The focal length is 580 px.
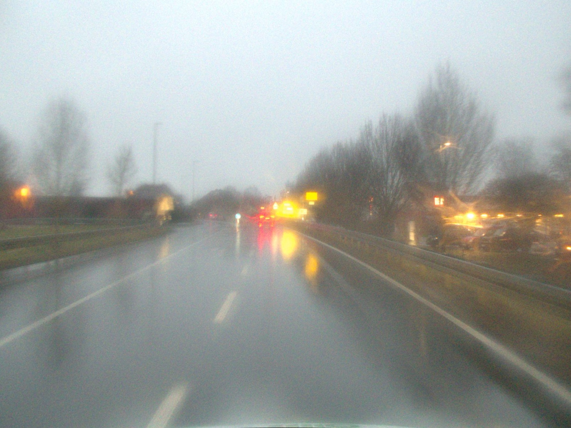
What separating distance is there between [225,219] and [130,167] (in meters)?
24.4

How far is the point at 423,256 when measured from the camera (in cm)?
1341

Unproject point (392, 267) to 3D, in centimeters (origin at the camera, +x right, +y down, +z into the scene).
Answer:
(294, 140, 1581)

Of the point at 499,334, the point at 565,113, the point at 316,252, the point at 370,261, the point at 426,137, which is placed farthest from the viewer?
the point at 316,252

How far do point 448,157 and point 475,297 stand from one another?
11480 millimetres

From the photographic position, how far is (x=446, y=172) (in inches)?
889

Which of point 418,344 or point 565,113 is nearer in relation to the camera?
point 565,113

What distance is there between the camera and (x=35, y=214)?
65003 mm

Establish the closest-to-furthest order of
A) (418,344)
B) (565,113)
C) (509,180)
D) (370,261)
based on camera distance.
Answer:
(565,113) → (418,344) → (370,261) → (509,180)

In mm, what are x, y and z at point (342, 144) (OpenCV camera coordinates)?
(4465, -5195, 45082)

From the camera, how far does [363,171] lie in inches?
1322

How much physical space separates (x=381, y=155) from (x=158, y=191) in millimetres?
44118

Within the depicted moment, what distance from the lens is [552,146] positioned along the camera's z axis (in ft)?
35.8

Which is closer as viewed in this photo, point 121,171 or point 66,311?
point 66,311

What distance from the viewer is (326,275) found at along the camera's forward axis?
48322 millimetres

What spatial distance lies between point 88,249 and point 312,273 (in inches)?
989

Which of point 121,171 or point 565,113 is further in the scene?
point 121,171

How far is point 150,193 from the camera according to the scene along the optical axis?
70.6 m

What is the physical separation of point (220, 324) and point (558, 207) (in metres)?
8.04

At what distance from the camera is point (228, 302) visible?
32.2 feet

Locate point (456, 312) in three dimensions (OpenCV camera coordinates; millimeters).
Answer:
(2653, 1455, 8961)

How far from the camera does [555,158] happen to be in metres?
11.1

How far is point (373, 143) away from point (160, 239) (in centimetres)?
4412
